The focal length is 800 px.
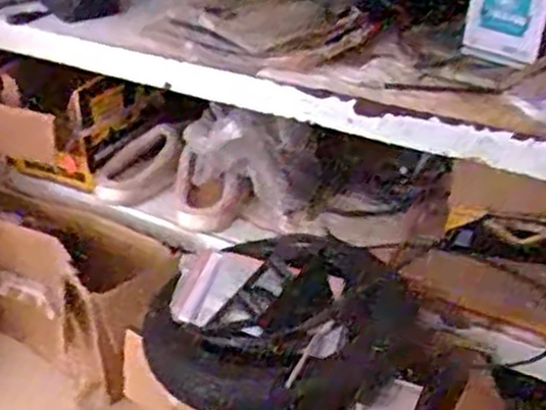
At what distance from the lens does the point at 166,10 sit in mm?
1268

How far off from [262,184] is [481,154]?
0.396 m

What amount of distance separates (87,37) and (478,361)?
0.774 meters

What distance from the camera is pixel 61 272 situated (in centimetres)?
126.6

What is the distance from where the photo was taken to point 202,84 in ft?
3.950

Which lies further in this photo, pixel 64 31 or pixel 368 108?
pixel 64 31

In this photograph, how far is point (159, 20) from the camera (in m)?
1.269

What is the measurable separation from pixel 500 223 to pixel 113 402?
0.635m

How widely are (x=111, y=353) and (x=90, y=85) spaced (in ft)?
1.443

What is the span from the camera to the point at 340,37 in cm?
110.2

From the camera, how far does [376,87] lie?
1057 millimetres

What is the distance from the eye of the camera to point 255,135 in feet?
4.013

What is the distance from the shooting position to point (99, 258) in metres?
1.267

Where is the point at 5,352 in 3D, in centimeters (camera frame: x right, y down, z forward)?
(-45.5, 25.1, 135.8)

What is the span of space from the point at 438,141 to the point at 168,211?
0.512 m

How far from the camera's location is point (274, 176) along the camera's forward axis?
126.5 centimetres

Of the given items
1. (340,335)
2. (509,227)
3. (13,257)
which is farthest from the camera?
(13,257)

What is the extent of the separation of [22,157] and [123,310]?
40.7cm

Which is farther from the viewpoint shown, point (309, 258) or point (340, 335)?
point (309, 258)

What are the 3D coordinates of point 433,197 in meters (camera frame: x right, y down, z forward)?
(0.227, -0.011, 1.140)

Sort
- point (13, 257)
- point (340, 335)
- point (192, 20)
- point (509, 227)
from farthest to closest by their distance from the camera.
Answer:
point (13, 257)
point (192, 20)
point (509, 227)
point (340, 335)

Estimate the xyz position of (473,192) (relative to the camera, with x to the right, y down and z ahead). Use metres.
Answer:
(0.271, -0.017, 1.088)

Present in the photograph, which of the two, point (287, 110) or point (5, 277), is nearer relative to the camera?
point (287, 110)
